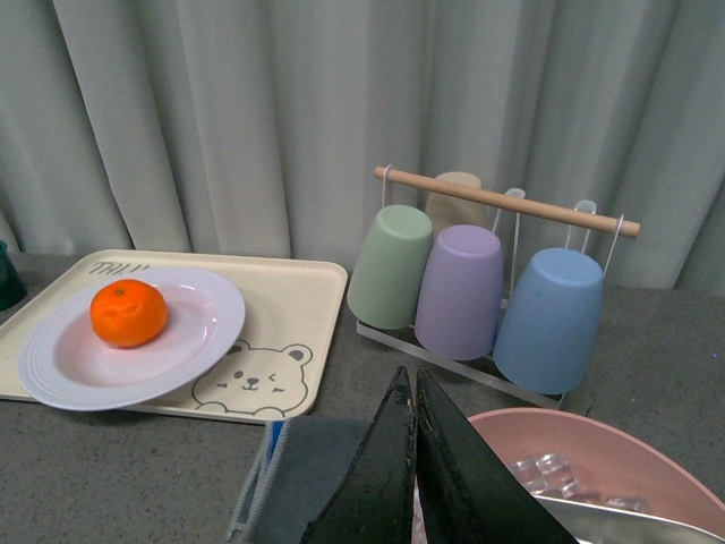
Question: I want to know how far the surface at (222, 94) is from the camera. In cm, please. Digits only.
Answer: 49.7

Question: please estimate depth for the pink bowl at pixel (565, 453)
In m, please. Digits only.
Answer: 0.305

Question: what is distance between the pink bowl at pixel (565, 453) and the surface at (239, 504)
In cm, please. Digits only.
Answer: 24.3

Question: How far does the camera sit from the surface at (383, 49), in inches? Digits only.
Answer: 18.5

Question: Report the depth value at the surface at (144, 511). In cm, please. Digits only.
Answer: 34.6

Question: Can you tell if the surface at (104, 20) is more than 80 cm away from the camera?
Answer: nope

